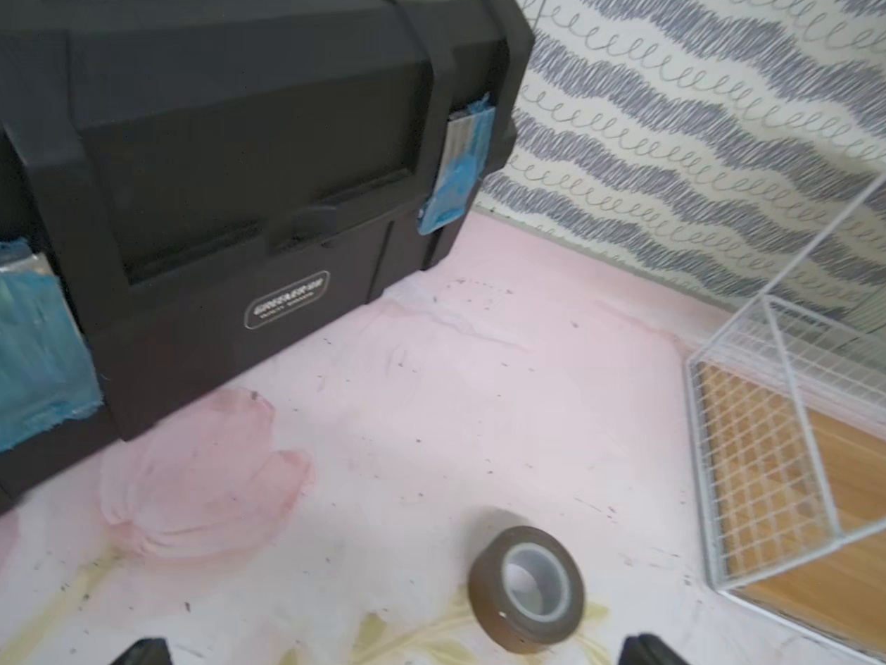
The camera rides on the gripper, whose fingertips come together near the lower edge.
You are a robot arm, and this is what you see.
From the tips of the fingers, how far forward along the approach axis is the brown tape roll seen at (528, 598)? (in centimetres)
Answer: 11.7 cm
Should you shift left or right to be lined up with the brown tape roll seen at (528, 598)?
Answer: right
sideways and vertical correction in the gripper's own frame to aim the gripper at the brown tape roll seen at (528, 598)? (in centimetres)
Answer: right by 7.1 cm, down by 11.5 cm
